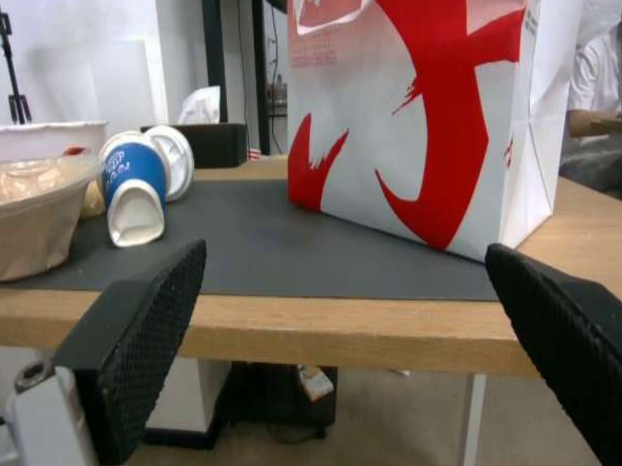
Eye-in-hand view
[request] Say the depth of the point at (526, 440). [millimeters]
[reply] 1097 mm
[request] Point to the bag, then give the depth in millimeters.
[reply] (427, 116), 293 mm
